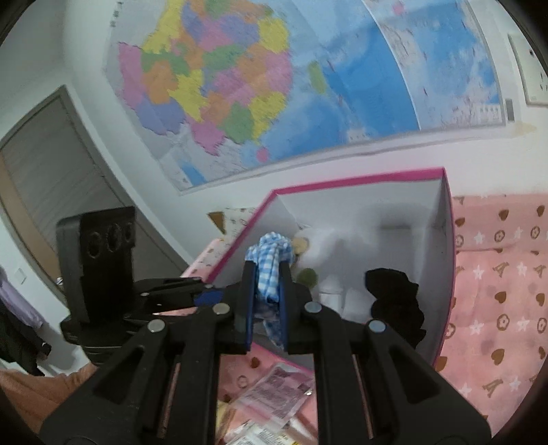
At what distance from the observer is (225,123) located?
379mm

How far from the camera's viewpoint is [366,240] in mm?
310

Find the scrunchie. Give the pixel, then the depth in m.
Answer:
(269, 260), 0.120 m

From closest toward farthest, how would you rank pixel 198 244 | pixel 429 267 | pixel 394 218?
pixel 429 267 → pixel 394 218 → pixel 198 244

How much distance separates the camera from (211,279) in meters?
0.295

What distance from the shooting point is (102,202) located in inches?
43.41

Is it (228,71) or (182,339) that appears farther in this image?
(228,71)

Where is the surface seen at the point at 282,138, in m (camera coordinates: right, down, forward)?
(0.028, -0.126, 0.334)

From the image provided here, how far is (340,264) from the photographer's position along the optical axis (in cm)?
30.8

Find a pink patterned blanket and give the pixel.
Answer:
(497, 291)

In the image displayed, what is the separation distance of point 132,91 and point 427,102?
0.729m

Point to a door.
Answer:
(51, 178)

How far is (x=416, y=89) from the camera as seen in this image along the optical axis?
0.161 m

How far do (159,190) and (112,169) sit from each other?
621mm

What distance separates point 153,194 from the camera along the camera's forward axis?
1027mm

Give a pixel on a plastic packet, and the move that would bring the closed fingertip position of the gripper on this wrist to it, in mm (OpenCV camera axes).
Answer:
[277,387], offset (13, 166, 57)

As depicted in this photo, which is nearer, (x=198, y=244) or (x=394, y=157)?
(x=394, y=157)

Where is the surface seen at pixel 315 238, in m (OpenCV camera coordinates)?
(0.093, 0.043, 0.383)

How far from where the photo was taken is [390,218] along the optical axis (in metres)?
0.280

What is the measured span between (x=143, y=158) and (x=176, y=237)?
2.413 feet

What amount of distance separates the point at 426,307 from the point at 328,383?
225mm
